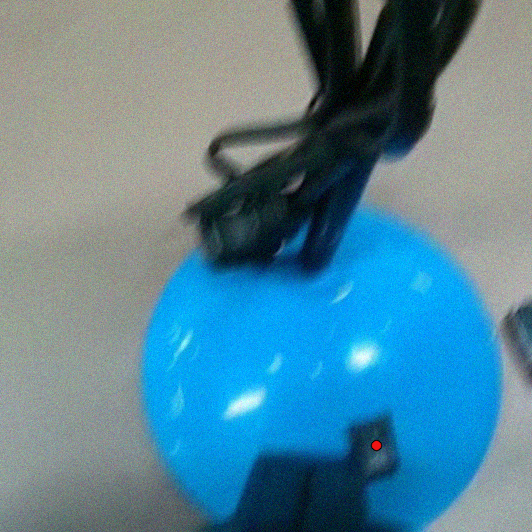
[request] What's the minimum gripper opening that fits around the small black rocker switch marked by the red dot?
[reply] About 0.6 in.
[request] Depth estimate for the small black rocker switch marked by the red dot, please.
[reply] Approximately 6.8 in.
